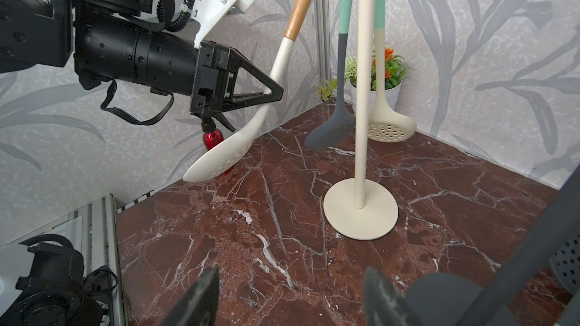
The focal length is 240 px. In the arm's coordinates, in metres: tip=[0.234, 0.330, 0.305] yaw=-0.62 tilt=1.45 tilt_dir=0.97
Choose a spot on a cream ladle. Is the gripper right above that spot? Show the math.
Cream ladle: at (391, 127)
Going straight down, the gripper lands: below the picture
Error right in the picture ≈ 0.144 m
Error up in the picture ≈ 0.277 m
Picture right, in the arm's axes = (cos(yaw), sin(yaw)) = (cos(-0.62), sin(-0.62)) = (0.814, -0.581)
Picture up, in the arm's axes = (-sin(yaw), cos(yaw)) = (0.581, 0.814)
Move = error right × picture right + error up × picture up = 0.144 × (0.814, -0.581) + 0.277 × (0.581, 0.814) = (0.278, 0.142) m
Target = tip + move = (0.234, 0.330) + (0.278, 0.142) = (0.512, 0.472) m
Distance to move = √(0.278² + 0.142²) = 0.312 m
Lined up (within 0.02 m)? 0.312 ≥ 0.02, so no
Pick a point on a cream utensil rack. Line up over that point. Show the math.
Cream utensil rack: at (362, 76)
Going straight down, the gripper lands: below the picture
Error right in the picture ≈ 0.094 m
Error up in the picture ≈ 0.265 m
Picture right, in the arm's axes = (cos(yaw), sin(yaw)) = (cos(-0.62), sin(-0.62)) = (0.814, -0.581)
Picture up, in the arm's axes = (-sin(yaw), cos(yaw)) = (0.581, 0.814)
Move = error right × picture right + error up × picture up = 0.094 × (0.814, -0.581) + 0.265 × (0.581, 0.814) = (0.230, 0.161) m
Target = tip + move = (0.234, 0.330) + (0.230, 0.161) = (0.464, 0.491) m
Distance to move = √(0.230² + 0.161²) = 0.281 m
Already lined up (within 0.02 m)? 0.281 ≥ 0.02, so no
